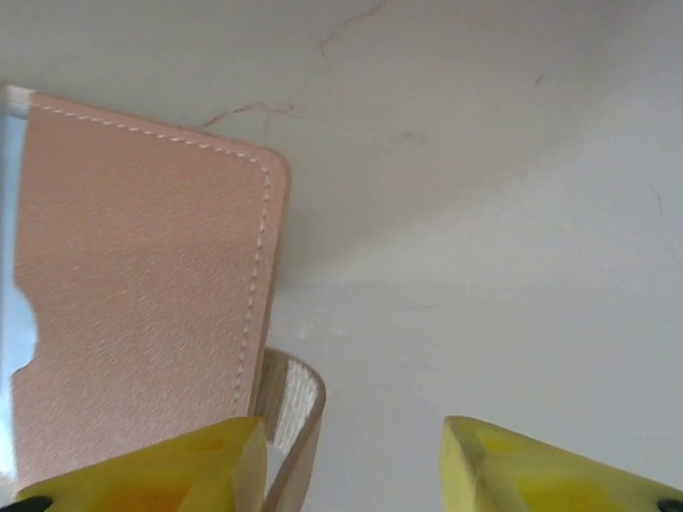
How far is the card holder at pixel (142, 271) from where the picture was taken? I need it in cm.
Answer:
12.0
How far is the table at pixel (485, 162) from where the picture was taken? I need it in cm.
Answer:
13.8
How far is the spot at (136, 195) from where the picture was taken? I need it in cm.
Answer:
11.6
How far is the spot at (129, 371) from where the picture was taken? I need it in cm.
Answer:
12.5
